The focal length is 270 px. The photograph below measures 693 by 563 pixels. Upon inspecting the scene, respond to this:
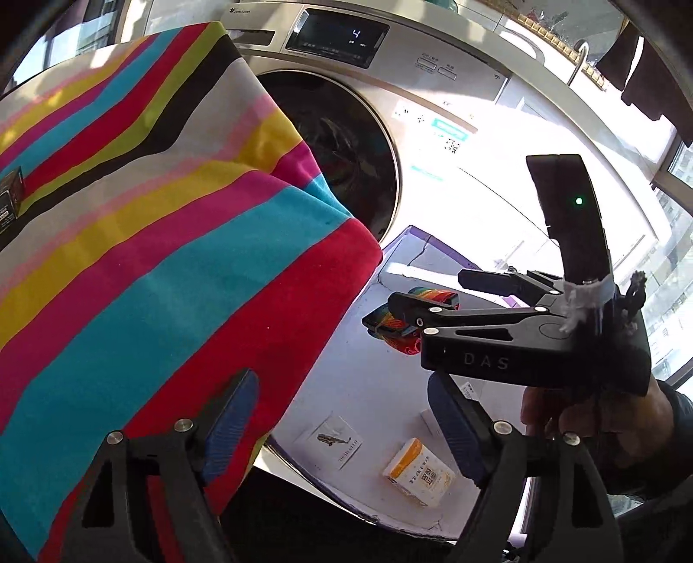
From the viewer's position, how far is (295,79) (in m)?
0.354

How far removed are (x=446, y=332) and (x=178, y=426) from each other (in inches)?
4.49

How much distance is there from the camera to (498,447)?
61mm

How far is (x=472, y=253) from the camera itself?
1.912 ft

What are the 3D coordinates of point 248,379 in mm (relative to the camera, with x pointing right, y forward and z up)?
(-40, 104, -35)

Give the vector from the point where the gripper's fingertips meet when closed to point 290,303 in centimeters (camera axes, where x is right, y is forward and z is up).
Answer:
(-3.2, 3.5, 3.0)

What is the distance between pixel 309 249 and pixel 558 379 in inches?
7.08

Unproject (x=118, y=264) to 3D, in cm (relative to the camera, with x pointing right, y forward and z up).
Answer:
(-15.1, 13.1, 2.2)

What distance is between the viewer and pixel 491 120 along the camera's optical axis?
12.97 inches

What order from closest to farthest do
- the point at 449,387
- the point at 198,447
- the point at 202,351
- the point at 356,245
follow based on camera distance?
the point at 198,447 → the point at 449,387 → the point at 202,351 → the point at 356,245

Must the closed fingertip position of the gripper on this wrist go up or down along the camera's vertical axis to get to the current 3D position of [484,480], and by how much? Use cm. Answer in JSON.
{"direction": "down", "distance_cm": 1.8}

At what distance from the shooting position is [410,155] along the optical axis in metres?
0.421

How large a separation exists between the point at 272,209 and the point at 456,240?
487mm

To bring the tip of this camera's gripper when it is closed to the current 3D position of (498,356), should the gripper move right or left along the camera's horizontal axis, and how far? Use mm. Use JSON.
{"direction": "right", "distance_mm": 67}

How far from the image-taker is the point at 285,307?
0.532ft

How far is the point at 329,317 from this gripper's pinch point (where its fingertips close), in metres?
0.047

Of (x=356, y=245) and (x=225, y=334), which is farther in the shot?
(x=356, y=245)

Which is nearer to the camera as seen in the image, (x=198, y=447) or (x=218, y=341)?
(x=198, y=447)

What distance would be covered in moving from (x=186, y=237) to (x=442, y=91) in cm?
43.0

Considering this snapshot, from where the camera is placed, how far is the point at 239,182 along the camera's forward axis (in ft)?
0.735

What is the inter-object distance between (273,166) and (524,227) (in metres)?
0.539

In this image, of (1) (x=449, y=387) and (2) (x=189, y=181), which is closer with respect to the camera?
(1) (x=449, y=387)

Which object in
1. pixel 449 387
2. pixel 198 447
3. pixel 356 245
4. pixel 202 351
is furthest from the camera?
pixel 356 245

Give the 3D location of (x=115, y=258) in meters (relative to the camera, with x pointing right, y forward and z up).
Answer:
(-0.156, 0.133, 0.026)

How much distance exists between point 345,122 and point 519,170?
351mm

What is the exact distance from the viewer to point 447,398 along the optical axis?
9.2 cm

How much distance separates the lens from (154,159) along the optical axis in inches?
8.29
